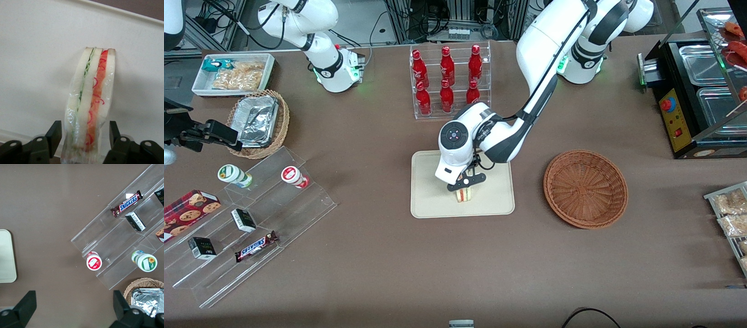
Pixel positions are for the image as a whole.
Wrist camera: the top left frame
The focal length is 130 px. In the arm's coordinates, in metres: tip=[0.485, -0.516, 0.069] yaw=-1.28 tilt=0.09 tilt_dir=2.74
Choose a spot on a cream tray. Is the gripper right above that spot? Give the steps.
Cream tray: pixel (37, 68)
Spot straight below the gripper: (86, 126)
Offset right in the picture ≈ -0.086 m
Offset up in the picture ≈ 0.064 m
Picture right, in the arm's axes = (cos(yaw), sin(yaw)) = (cos(-1.28), sin(-1.28)) = (0.287, -0.958)
Picture up, in the arm's axes = (-sin(yaw), cos(yaw)) = (0.958, 0.287)
Move = offset right × picture right + offset up × picture up = -0.086 × (0.287, -0.958) + 0.064 × (0.958, 0.287) = (0.037, 0.101) m
New position = tip + move = (0.485, -0.516) + (0.037, 0.101) = (0.522, -0.415) m
Distance to move = √(0.037² + 0.101²) = 0.108 m
Lined up (within 0.02 m)? 0.108 ≥ 0.02, so no
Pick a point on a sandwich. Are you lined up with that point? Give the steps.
Sandwich: pixel (93, 102)
Spot straight below the gripper: (86, 126)
Offset right in the picture ≈ 0.011 m
Offset up in the picture ≈ 0.037 m
Picture right, in the arm's axes = (cos(yaw), sin(yaw)) = (cos(-1.28), sin(-1.28)) = (0.287, -0.958)
Picture up, in the arm's axes = (-sin(yaw), cos(yaw)) = (0.958, 0.287)
Move = offset right × picture right + offset up × picture up = 0.011 × (0.287, -0.958) + 0.037 × (0.958, 0.287) = (0.039, 0.000) m
New position = tip + move = (0.485, -0.516) + (0.039, 0.000) = (0.524, -0.516) m
Distance to move = √(0.039² + 0.000²) = 0.039 m
Lined up (within 0.02 m)? 0.039 ≥ 0.02, so no
